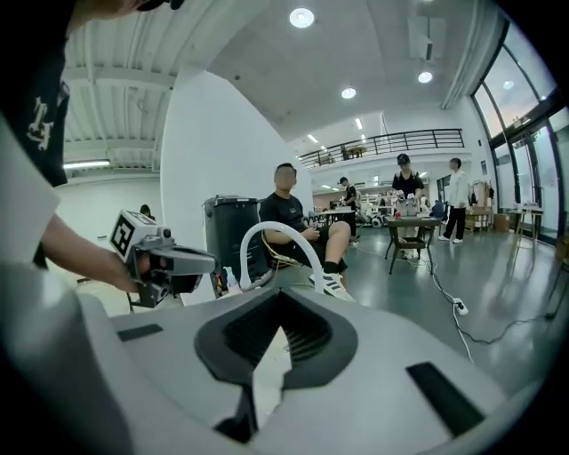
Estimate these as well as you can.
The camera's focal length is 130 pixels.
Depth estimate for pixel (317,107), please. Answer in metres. 4.552 m
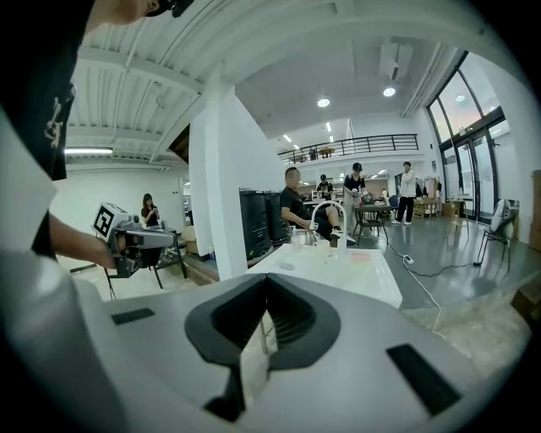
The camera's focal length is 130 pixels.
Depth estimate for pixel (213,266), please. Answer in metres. 1.676 m
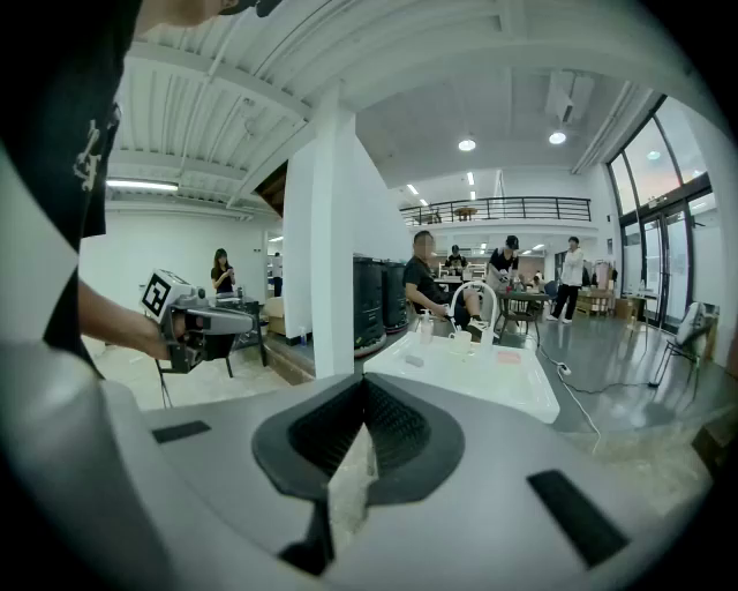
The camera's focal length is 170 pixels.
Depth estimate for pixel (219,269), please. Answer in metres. 2.257 m
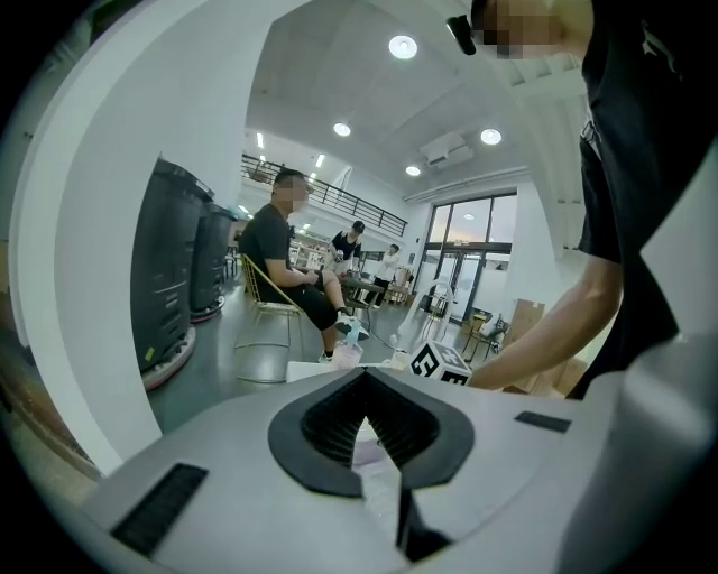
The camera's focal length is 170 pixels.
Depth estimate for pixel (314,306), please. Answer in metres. 1.056 m
